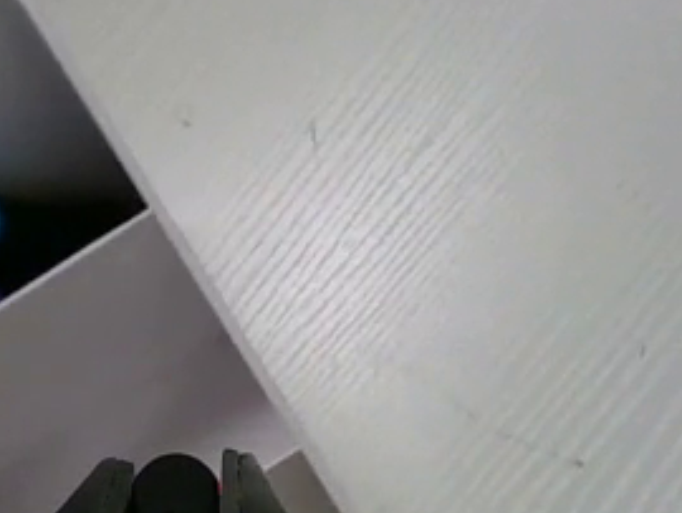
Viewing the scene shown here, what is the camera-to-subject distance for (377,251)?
1.002 feet

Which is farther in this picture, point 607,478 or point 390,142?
point 390,142

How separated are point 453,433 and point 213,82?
13.4 cm

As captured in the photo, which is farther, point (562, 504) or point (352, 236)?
point (352, 236)

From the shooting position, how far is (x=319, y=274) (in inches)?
11.99

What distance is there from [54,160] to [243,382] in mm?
92

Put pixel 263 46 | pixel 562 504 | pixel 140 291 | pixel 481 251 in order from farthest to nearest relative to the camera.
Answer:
pixel 263 46 → pixel 481 251 → pixel 562 504 → pixel 140 291

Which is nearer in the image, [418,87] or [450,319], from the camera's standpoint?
[450,319]

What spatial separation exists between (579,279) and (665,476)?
0.060 meters

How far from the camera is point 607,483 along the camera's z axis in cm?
28.3

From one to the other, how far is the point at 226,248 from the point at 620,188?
118 millimetres

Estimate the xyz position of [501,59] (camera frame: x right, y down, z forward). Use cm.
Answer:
(4.8, -6.0, 32.1)

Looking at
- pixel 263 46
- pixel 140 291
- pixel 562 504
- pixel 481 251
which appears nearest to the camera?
pixel 140 291

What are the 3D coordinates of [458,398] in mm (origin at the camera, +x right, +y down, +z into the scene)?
(33, 41, 292)

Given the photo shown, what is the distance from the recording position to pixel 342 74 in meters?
0.322

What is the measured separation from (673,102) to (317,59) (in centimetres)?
10.7

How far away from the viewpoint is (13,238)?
23.3 cm

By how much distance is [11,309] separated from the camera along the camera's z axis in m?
0.190

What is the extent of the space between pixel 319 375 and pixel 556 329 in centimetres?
6.9

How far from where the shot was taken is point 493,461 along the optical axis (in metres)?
0.286

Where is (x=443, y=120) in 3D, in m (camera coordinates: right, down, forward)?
(0.030, -0.041, 0.316)

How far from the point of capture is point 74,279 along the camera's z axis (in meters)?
0.197

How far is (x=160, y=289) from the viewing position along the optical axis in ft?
0.708
